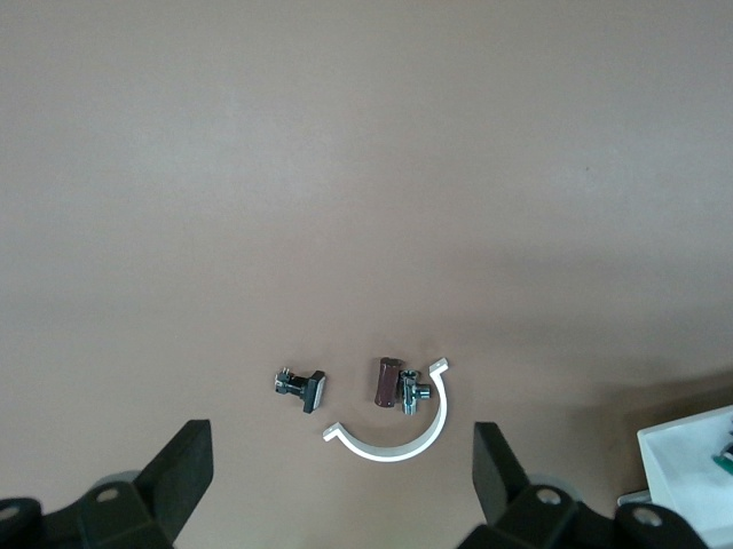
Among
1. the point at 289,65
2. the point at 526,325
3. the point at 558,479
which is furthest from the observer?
the point at 558,479

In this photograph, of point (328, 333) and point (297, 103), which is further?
point (328, 333)

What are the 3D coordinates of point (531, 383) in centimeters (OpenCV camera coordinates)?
(22.2, 14.4, 60.8)

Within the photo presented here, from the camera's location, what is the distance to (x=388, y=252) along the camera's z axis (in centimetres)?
58.2

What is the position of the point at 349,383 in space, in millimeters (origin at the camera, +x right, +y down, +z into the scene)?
(-28, 145, 617)

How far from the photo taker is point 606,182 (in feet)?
1.83

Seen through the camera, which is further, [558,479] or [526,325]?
[558,479]

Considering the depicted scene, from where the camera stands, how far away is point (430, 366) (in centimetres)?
60.8

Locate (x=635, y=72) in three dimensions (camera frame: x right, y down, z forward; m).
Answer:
(0.321, -0.251, 0.533)

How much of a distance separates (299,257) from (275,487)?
34.4cm

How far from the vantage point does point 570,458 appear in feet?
2.05

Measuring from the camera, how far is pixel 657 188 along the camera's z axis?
55.7 cm

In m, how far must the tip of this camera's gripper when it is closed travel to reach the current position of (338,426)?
0.48

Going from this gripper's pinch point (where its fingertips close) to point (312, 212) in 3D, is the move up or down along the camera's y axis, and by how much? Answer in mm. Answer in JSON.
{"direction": "up", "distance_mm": 150}

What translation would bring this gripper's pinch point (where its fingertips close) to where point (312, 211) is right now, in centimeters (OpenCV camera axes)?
(-6.5, -15.1, 41.2)

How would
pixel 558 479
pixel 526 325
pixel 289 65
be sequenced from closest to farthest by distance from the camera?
1. pixel 289 65
2. pixel 526 325
3. pixel 558 479

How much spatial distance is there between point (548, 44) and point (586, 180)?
0.563 ft

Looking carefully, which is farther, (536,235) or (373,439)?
(373,439)

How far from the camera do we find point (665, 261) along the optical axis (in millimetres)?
573

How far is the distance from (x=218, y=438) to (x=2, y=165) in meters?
0.47

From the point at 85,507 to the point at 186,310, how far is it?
0.54 metres

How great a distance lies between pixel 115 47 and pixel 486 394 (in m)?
0.66

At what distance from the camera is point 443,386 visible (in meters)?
0.61

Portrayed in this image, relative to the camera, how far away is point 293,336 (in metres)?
0.61

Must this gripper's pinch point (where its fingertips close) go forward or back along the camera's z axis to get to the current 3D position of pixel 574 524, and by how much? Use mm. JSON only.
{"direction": "back", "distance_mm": 67}

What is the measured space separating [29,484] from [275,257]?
0.52 m

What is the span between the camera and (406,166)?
1.845ft
